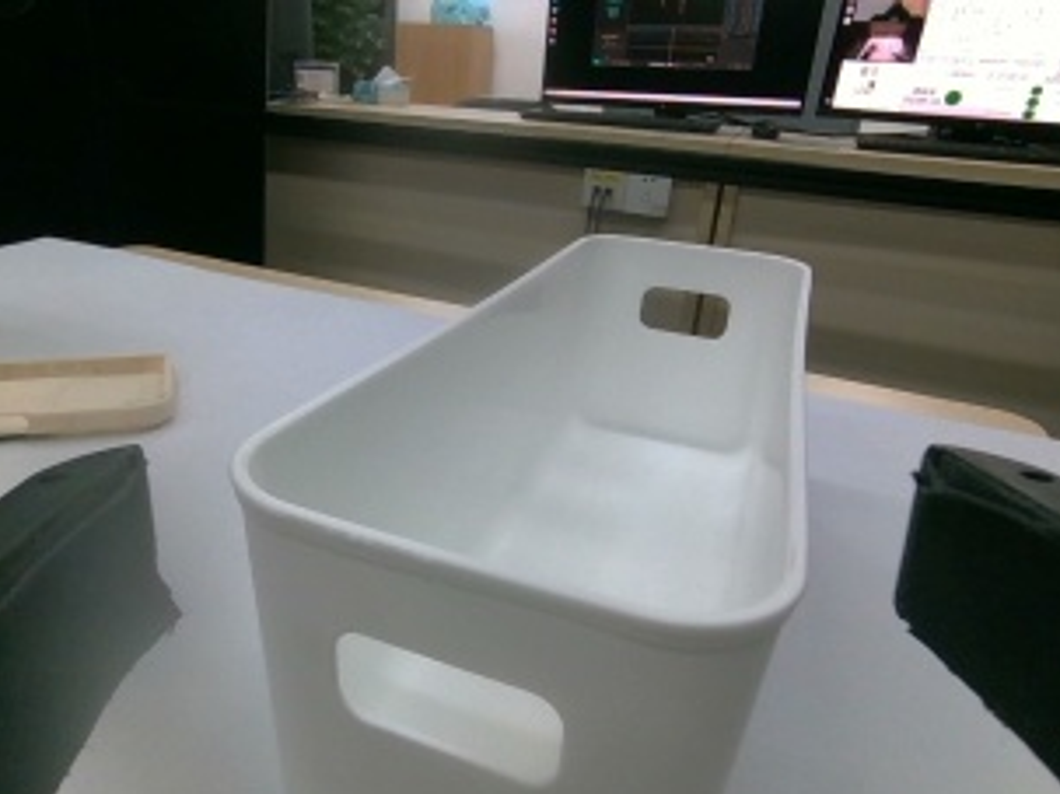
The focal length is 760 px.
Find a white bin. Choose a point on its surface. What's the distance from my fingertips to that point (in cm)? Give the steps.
Where the fingertips would meet: pixel (517, 462), depth: about 11.2 cm
White bin: pixel (523, 508), depth: about 30.5 cm
Forward = object depth - fingertip depth = 30.5 - 11.2 = 19.3 cm
Right of the fingertips: about 1.8 cm
Down from the fingertips: about 3.0 cm
Total distance = sqrt(forward^2 + right^2 + down^2) = sqrt(19.3^2 + 1.8^2 + 3.0^2) = 19.6 cm
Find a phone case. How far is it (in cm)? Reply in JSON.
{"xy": [54, 393], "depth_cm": 39.3}
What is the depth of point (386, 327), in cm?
51.5
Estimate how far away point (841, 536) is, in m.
0.31
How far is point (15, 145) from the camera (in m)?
1.48
